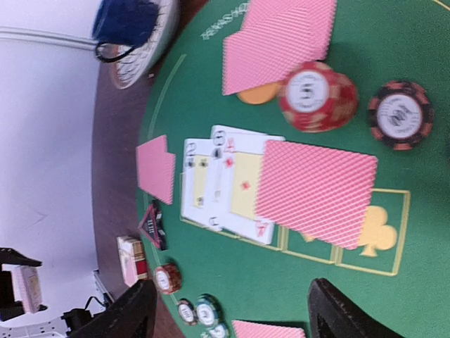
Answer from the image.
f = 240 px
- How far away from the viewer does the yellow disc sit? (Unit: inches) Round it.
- 8 inches
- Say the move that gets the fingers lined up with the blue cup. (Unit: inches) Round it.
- Left 6 inches, then up 7 inches
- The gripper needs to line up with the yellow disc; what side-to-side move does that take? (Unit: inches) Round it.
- Right 1 inch
